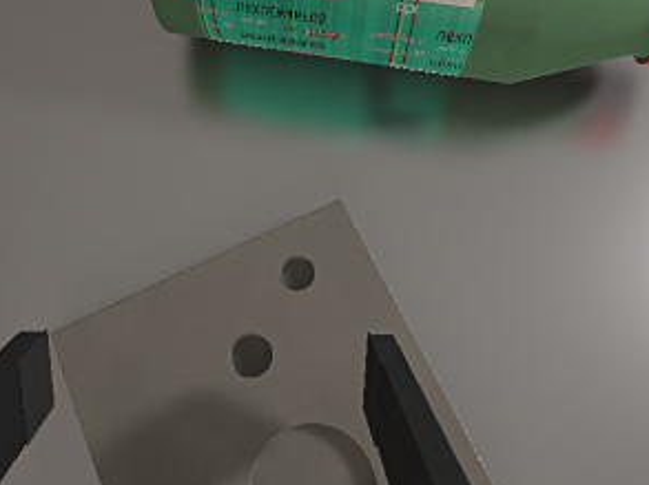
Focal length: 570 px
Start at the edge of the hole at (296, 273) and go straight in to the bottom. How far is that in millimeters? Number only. 4
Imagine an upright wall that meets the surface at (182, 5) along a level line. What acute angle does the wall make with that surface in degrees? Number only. 13
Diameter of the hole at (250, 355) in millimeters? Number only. 13
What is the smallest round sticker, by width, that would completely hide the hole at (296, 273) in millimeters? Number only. 11
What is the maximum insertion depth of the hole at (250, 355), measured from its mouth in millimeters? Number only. 6
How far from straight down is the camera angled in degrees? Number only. 16
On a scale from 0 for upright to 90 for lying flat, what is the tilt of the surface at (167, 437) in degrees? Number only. 90
